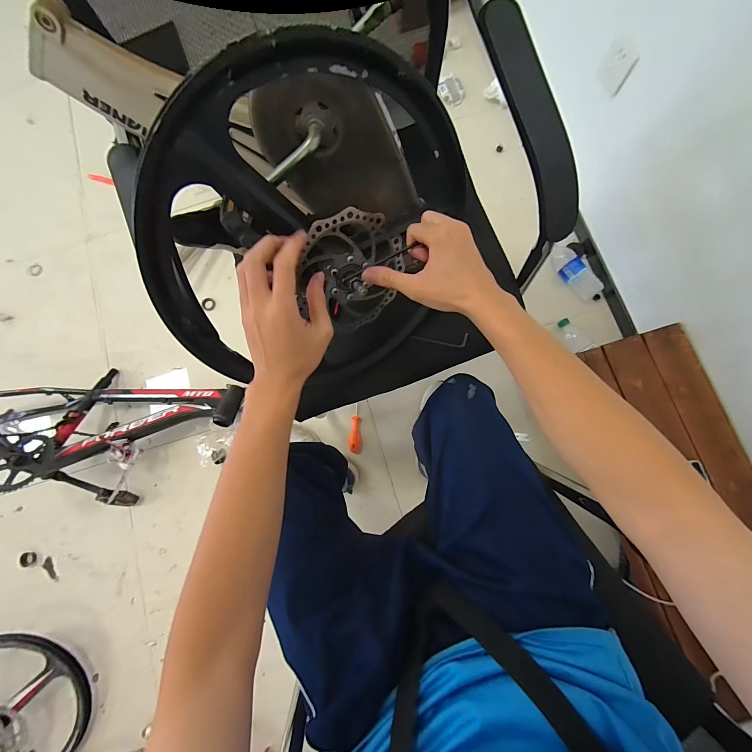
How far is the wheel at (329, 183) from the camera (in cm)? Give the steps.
Opposite edges: (321, 26), (323, 371)
True size: about 42.6 cm
Apparent size = sqrt((323 - 321)^2 + (371 - 26)^2) = 345 px
Focal length: about 320 px
Distance = focal length * true size / apparent size = 320 * 42.6 / 345 = 39.5 cm
